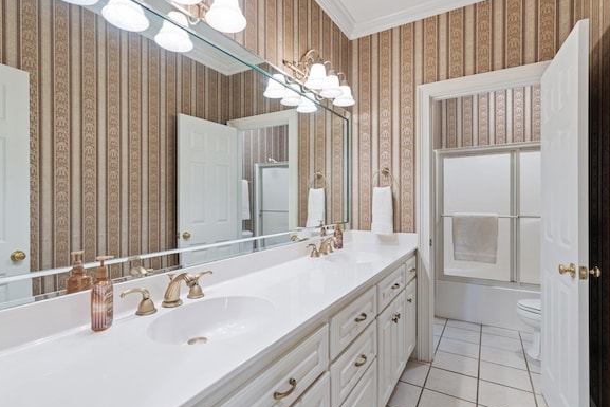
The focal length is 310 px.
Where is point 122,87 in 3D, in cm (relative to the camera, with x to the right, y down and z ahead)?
(-59, -37, 97)

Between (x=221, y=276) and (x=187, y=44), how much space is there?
0.94 meters

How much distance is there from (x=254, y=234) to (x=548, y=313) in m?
1.71

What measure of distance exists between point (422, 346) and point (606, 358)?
39.4 inches

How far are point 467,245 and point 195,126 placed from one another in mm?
2824

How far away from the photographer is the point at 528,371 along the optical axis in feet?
6.90

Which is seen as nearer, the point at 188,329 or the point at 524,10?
the point at 188,329

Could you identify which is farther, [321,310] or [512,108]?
[512,108]

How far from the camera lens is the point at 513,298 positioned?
276 cm

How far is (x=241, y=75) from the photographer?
4.74ft

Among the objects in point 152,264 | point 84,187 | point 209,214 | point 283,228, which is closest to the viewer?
point 84,187

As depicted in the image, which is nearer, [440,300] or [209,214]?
[209,214]

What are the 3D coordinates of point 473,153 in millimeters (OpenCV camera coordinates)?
(1650, -487, 3072)

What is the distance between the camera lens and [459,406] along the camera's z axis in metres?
1.74

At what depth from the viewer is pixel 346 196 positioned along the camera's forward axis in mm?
2505

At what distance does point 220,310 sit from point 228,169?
625mm

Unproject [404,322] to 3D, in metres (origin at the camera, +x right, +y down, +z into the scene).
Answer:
(0.61, 0.74, 1.91)

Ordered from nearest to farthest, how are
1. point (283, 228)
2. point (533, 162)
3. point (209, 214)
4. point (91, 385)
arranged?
point (91, 385), point (209, 214), point (283, 228), point (533, 162)

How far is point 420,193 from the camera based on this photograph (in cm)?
226

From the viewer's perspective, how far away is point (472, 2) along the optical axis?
7.02ft

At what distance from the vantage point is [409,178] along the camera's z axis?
90.8 inches

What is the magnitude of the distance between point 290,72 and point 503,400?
230 centimetres

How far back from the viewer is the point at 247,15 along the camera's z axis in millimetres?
1538
